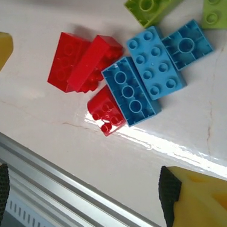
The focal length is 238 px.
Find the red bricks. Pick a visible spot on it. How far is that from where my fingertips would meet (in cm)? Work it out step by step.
Where the fingertips would meet: at (84, 175), depth ~ 9.4 cm
Red bricks: at (71, 61), depth ~ 27.1 cm
Ahead = object depth - fingertip depth = 27.1 - 9.4 = 17.7 cm
Right of the fingertips ~ -1.3 cm
Down from the fingertips ~ -6.7 cm
Total distance = sqrt(ahead**2 + right**2 + down**2) = sqrt(17.7**2 + (-1.3)**2 + (-6.7)**2) = 19.0 cm
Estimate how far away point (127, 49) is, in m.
0.25
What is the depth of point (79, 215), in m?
0.32
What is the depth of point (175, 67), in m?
0.21
